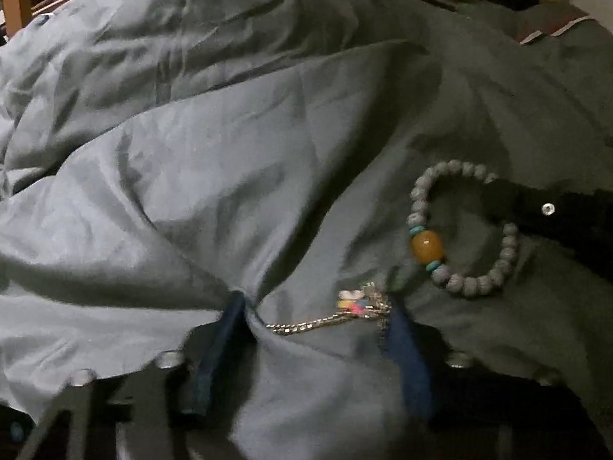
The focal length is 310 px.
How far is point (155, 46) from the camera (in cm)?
15.1
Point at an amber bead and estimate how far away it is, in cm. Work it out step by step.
Pixel: (428, 248)
Edge pixels: (423, 231), (431, 262)
Size in pixels = sqrt((431 - 423)**2 + (262 - 231)**2) = 32 px
Physical size ~ 1.4 cm
Depth = focal length * physical size / size in pixels = 310 * 1.4 / 32 = 13.6 cm
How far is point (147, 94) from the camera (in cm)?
15.7
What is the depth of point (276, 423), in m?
0.082
